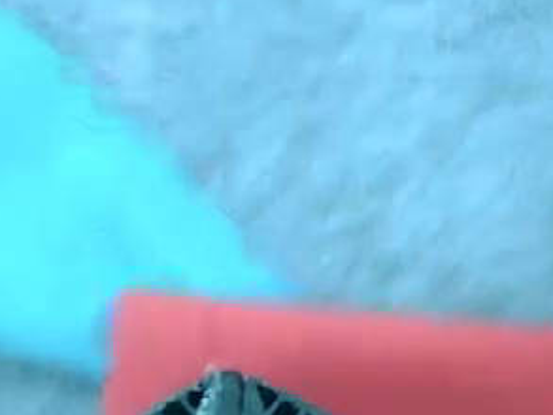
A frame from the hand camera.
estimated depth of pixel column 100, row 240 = 17 centimetres
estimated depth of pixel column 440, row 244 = 18 centimetres
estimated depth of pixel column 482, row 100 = 19 centimetres
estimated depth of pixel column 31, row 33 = 18 centimetres
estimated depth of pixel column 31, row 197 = 17 centimetres
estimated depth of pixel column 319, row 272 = 18 centimetres
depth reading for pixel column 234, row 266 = 17 centimetres
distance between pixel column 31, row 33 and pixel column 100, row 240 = 5 centimetres
